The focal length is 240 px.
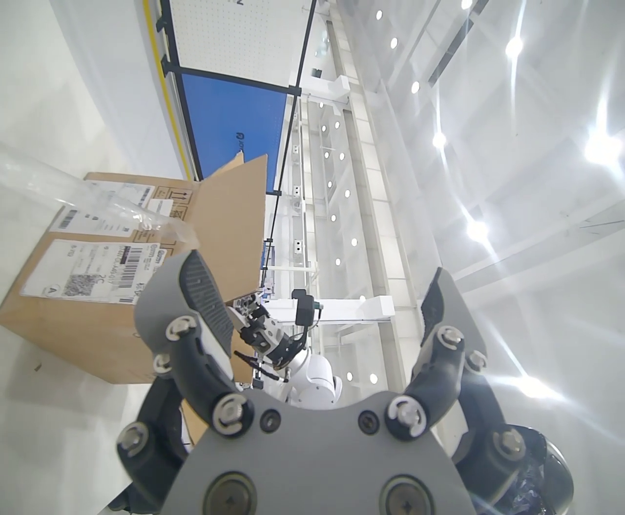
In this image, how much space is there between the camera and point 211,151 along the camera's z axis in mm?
2646

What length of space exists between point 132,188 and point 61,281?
15.3 centimetres

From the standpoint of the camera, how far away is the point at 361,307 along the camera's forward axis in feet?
16.00

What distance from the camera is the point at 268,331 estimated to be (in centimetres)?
43.2

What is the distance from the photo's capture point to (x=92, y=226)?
0.27 meters

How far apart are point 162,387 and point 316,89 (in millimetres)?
7617

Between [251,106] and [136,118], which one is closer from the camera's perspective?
[136,118]

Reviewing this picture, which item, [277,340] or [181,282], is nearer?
[181,282]

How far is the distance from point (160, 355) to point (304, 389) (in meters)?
0.43

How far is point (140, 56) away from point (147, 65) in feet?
0.41

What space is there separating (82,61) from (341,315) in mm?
4651

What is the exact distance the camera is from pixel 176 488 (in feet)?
0.15

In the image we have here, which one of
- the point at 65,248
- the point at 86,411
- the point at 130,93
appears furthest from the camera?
the point at 130,93

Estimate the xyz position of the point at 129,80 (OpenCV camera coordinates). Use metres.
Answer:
(-1.228, -1.143, 1.398)

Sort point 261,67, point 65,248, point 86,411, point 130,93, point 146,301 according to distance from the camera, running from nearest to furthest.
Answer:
point 146,301
point 65,248
point 86,411
point 130,93
point 261,67

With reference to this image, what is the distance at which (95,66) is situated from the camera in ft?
3.51

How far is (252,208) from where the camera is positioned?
0.28 meters

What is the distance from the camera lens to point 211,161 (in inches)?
109.36

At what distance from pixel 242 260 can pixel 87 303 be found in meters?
0.17

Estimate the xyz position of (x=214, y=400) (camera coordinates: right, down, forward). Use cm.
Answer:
(-3.0, 4.1, 6.5)

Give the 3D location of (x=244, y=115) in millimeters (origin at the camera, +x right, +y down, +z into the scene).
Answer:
(-751, -1418, 2290)

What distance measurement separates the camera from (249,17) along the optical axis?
1.61 metres

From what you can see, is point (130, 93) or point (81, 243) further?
point (130, 93)
